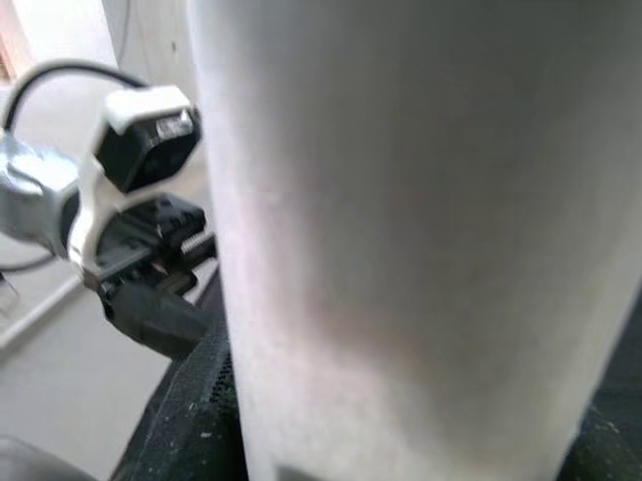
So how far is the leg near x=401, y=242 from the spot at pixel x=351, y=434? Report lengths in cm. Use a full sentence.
A string stretched from the leg near x=401, y=242 to the spot at pixel x=351, y=434 would measure 3.2 cm.
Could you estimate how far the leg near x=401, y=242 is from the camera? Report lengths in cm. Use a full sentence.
Seen from the camera, the leg near x=401, y=242 lies at a depth of 4.7 cm.
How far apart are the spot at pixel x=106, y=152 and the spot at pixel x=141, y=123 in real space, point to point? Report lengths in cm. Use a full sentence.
In the real scene, the spot at pixel x=106, y=152 and the spot at pixel x=141, y=123 are separated by 2.4 cm, point to point.
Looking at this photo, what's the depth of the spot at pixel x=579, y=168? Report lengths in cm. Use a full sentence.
In camera coordinates, the spot at pixel x=579, y=168 has a depth of 4.3 cm.
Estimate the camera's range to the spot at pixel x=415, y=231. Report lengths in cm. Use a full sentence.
From where the picture was taken, the spot at pixel x=415, y=231 is about 4.6 cm away.
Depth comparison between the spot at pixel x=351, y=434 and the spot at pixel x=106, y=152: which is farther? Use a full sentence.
Of the spot at pixel x=351, y=434 and the spot at pixel x=106, y=152, the one farther from the camera is the spot at pixel x=106, y=152.
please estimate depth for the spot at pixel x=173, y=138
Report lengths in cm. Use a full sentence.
The distance from the camera to the spot at pixel x=173, y=138 comes out to 18.0 cm.
